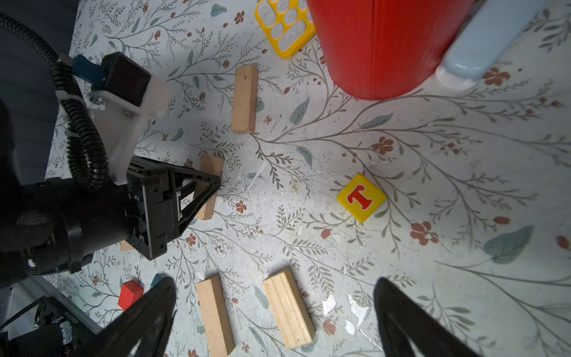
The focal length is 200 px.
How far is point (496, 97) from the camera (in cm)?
15.4
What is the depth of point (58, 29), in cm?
51.8
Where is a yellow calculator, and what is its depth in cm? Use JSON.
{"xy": [282, 16], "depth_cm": 22.9}
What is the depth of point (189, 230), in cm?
27.1
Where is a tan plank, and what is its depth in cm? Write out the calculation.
Position in the image: (296, 327)
Edge pixels: (274, 315), (303, 303)
Size in the image = √((303 − 274)² + (315 − 303)²) = 31 px
Physical size ≈ 3.1 cm
Depth = focal length × physical size / size in the image = 200 × 3.1 / 31 = 20.0 cm
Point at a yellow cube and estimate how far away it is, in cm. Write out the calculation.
Position in the image: (359, 197)
Edge pixels: (348, 210), (373, 184)
Size in the image = √((373 − 348)² + (210 − 184)²) = 36 px
Physical size ≈ 2.9 cm
Depth = focal length × physical size / size in the image = 200 × 2.9 / 36 = 16.1 cm
